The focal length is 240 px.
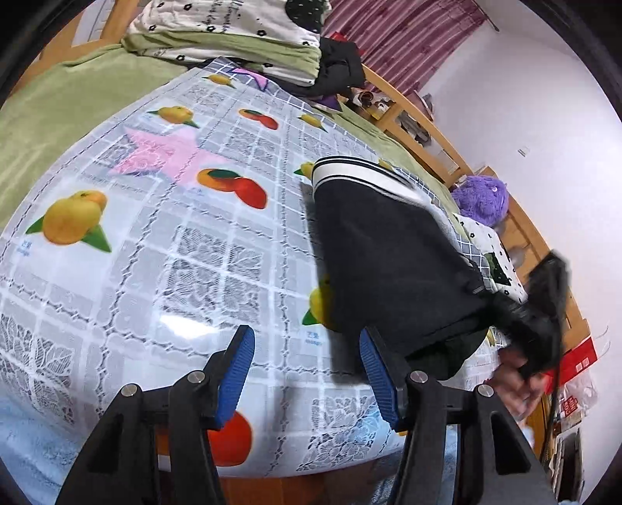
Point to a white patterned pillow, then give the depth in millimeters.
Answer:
(490,248), 966 millimeters

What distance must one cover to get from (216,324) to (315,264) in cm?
12.3

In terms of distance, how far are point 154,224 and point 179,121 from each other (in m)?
0.20

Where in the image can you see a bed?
[69, 100]

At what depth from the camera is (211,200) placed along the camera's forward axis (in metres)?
0.21

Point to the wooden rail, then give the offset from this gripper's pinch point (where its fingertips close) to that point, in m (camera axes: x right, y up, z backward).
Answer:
(412,112), offset (0.545, 0.851, -0.817)

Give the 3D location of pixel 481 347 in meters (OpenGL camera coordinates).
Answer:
(0.365, -0.163, -0.384)

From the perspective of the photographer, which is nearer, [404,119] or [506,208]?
[506,208]

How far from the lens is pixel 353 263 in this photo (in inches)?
8.25

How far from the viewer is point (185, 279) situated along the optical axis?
15.3 centimetres

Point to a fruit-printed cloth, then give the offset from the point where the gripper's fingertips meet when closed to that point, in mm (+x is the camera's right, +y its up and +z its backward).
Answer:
[186, 240], offset (-94, 58, -40)

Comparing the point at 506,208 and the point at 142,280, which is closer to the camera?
the point at 142,280

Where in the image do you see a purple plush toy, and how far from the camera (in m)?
[482, 197], 1.106 m

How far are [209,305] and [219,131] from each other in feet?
0.88

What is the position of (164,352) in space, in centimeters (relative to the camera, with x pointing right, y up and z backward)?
(-8.6, -5.0, -12.1)

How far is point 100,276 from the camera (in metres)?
0.11

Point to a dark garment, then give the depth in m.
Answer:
[338, 65], 0.607 m

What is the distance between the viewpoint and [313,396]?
163 mm

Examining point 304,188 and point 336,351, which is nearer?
point 336,351

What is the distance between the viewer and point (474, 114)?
1403 millimetres

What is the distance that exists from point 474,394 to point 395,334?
0.11 meters

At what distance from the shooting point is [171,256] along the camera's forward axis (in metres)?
0.16

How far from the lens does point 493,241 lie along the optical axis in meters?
1.04
